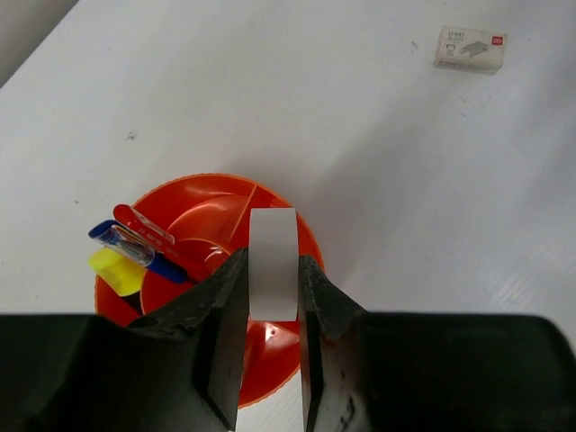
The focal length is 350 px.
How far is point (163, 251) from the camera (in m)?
0.186
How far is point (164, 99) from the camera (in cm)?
33.8
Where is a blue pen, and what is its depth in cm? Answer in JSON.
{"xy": [109, 233], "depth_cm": 16.5}
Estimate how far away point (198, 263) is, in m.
0.212
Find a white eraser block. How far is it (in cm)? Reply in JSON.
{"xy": [273, 247], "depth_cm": 14.2}
